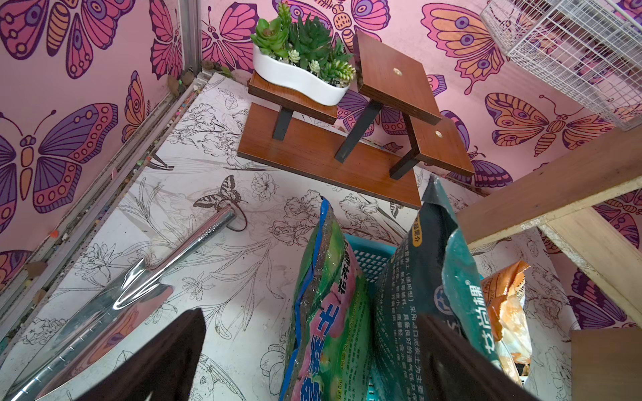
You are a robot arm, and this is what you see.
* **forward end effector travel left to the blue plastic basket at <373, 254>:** 21 cm
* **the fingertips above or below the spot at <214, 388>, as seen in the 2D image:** above
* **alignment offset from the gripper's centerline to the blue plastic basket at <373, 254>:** 10 cm to the right and 14 cm down
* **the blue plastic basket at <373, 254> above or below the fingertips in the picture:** above
